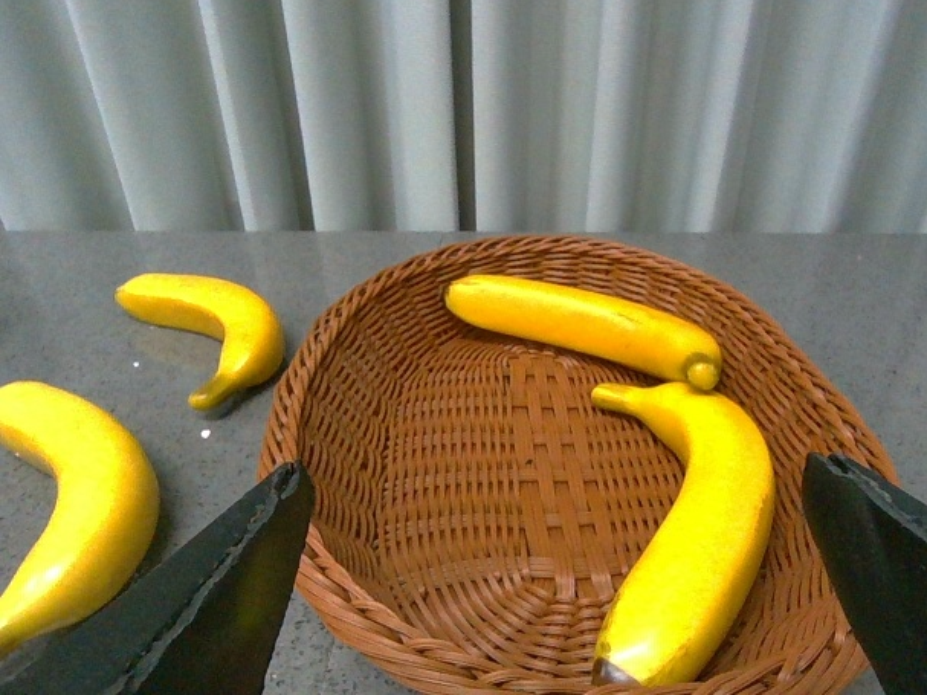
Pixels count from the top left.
Which half of the picture would contain the curved banana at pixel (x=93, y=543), right or left, after a flip that keeps the top and bottom edges where they are? Answer: right
Starting at the middle of the photo, does the path to the curved banana head towards or away from the right border? Answer: away from
